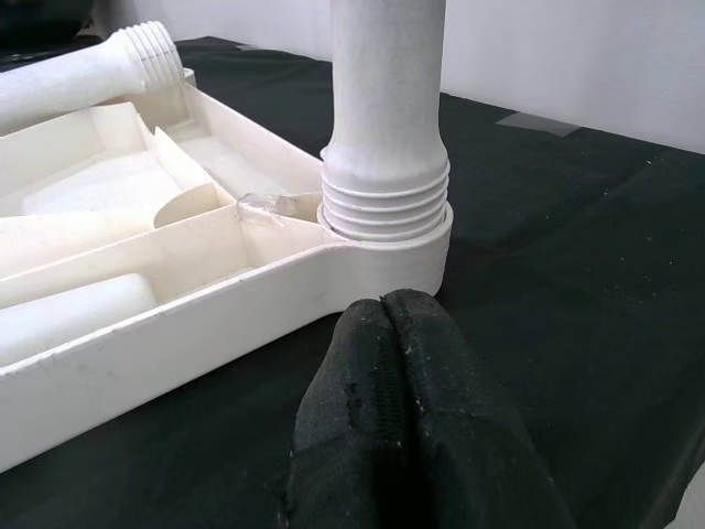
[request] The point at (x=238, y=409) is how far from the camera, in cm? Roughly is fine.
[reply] 16 centimetres
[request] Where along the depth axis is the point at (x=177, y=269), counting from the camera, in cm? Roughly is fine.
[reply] 19 centimetres
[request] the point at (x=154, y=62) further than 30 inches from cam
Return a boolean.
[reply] False
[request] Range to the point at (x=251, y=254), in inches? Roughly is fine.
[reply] 8 inches
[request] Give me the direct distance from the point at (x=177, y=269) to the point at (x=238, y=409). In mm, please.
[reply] 67 millimetres
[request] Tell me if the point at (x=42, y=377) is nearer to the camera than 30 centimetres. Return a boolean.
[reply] True
